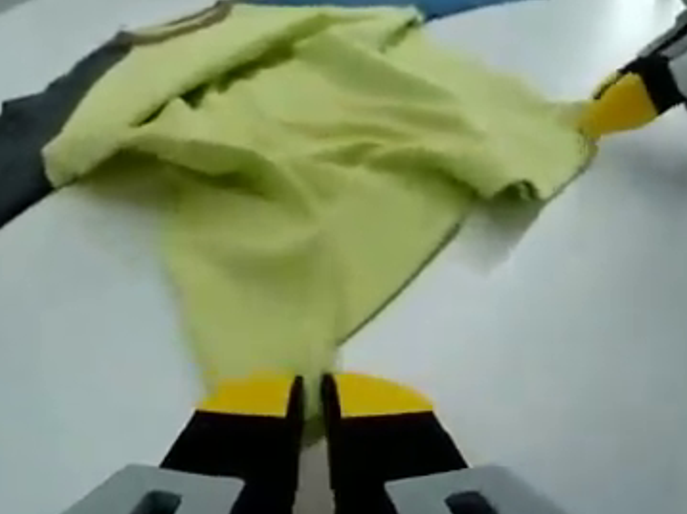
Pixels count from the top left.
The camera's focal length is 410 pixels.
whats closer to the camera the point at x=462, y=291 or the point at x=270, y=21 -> The point at x=462, y=291
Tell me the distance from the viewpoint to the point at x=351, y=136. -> Around 19.8cm
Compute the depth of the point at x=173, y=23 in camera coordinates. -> Around 32.2cm
